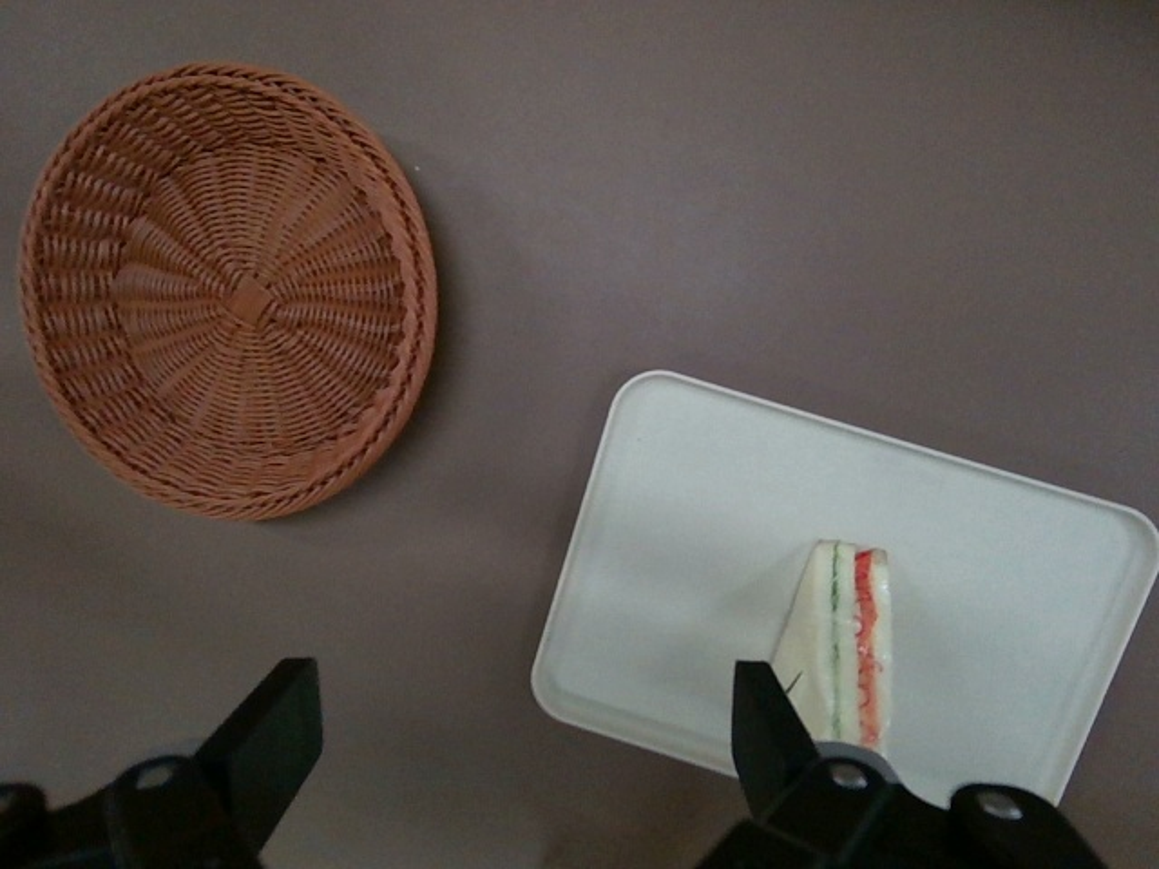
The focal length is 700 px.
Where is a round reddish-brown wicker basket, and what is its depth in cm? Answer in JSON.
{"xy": [227, 267], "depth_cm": 49.6}
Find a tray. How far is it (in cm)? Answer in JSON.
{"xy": [1024, 578], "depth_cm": 47.6}
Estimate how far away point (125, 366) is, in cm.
51.0
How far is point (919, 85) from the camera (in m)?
0.449
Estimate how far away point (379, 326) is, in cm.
48.7
